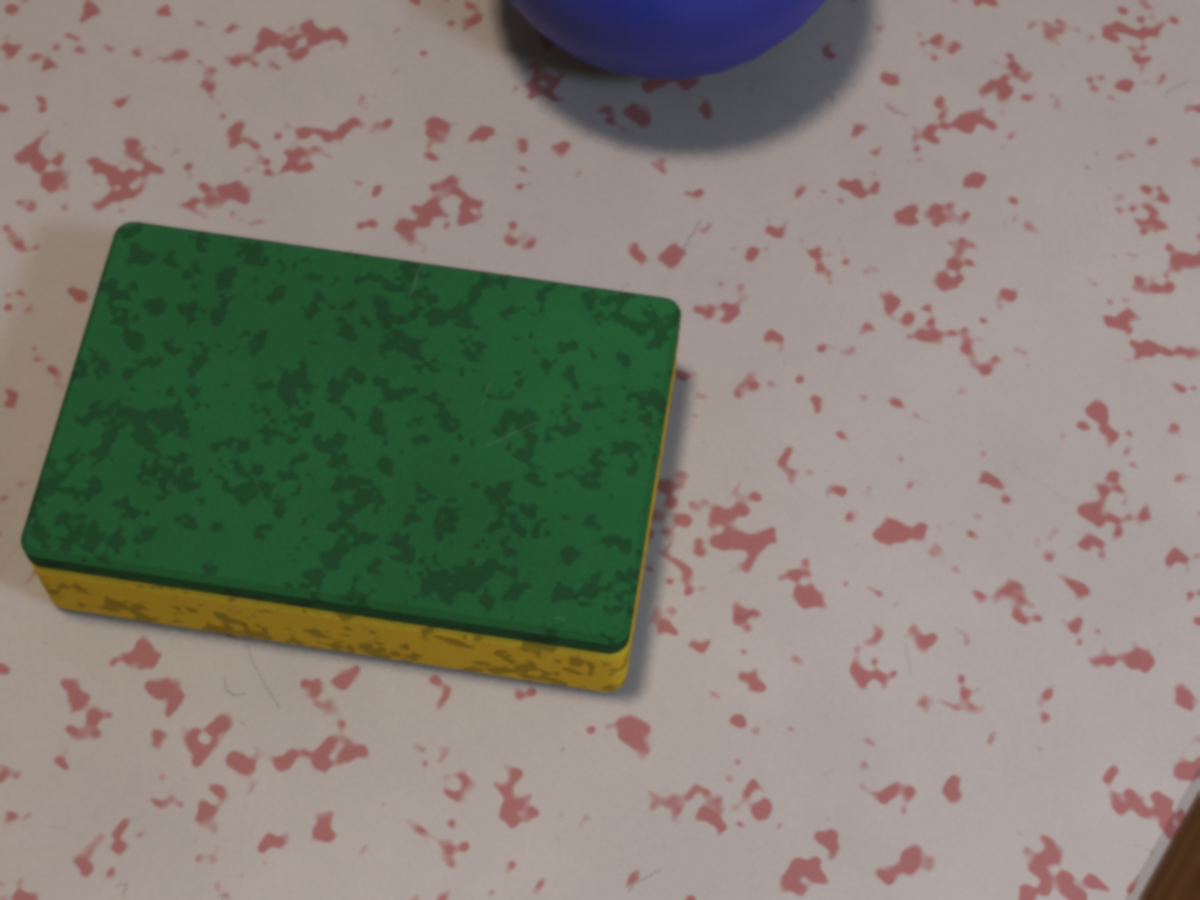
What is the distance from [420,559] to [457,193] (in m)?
0.088

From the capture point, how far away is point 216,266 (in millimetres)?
360

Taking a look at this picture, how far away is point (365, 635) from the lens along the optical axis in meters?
0.345

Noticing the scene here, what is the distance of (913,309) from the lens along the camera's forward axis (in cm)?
38.7

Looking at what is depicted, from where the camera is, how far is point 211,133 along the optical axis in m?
0.401

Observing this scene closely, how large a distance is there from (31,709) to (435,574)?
0.238 feet

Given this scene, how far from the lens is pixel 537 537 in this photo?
338 mm

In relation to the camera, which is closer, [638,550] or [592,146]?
[638,550]

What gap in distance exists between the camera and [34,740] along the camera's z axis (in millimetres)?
347

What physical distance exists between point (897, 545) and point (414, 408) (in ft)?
0.283

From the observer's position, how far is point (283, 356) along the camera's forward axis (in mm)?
352

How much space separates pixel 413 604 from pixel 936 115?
5.81 inches

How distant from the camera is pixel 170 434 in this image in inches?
13.61

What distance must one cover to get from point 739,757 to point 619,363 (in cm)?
6.8

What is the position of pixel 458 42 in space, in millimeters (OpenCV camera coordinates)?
(-27, -79, 412)

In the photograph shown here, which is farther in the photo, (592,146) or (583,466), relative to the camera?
(592,146)

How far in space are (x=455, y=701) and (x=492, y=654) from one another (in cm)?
1.4

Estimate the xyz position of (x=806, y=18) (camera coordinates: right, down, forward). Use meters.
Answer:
(0.037, -0.077, 0.383)

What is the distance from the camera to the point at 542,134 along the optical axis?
0.403 m

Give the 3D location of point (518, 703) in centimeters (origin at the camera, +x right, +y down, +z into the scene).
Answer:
(-1.3, 4.2, 35.1)

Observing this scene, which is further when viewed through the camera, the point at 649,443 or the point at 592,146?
the point at 592,146
